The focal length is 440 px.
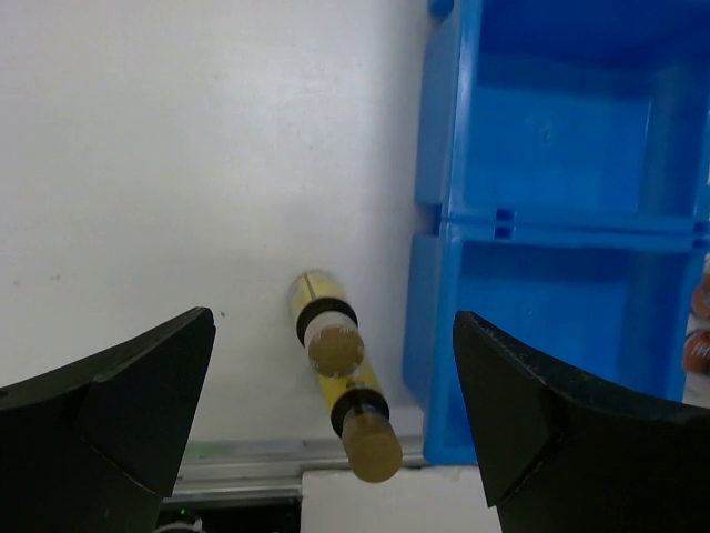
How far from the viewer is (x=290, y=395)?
1.213 ft

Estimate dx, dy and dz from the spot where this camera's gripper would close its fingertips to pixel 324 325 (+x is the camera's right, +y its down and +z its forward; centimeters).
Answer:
(-0.6, 1.1, 6.8)

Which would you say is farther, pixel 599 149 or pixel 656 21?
pixel 599 149

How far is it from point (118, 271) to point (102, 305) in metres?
0.030

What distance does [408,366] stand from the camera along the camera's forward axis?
0.365 metres

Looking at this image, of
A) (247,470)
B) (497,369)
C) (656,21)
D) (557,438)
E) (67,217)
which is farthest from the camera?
(247,470)

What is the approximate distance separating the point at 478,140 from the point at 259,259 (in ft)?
0.674

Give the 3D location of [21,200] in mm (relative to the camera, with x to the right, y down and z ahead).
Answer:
(-244, -53, 323)

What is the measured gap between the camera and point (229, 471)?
0.372 metres

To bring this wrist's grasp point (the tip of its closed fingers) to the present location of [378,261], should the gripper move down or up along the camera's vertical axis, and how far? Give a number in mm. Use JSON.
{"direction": "up", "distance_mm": 24}

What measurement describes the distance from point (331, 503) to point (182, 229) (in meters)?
0.269

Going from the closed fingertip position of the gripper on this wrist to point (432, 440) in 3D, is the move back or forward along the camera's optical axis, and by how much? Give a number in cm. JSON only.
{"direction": "forward", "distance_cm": 12.2}

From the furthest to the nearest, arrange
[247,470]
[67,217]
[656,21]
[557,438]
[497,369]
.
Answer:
[247,470]
[67,217]
[656,21]
[497,369]
[557,438]

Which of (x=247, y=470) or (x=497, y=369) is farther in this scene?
(x=247, y=470)

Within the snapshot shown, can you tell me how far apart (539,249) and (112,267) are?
0.354 metres

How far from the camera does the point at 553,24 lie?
29.8 cm

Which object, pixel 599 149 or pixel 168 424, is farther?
pixel 599 149

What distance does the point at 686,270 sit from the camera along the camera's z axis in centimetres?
34.2

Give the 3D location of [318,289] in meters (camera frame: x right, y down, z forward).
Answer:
(-0.018, 0.012, 0.284)

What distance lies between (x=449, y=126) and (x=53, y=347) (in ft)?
1.101

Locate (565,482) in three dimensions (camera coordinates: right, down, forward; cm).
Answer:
(3.7, 3.6, 7.3)

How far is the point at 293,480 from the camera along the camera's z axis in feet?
1.248

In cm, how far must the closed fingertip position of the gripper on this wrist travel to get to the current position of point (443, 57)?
21.0

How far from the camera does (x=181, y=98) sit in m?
0.328

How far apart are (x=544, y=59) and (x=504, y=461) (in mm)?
361

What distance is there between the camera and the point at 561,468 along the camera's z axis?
0.244 feet

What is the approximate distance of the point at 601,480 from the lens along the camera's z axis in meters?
0.063
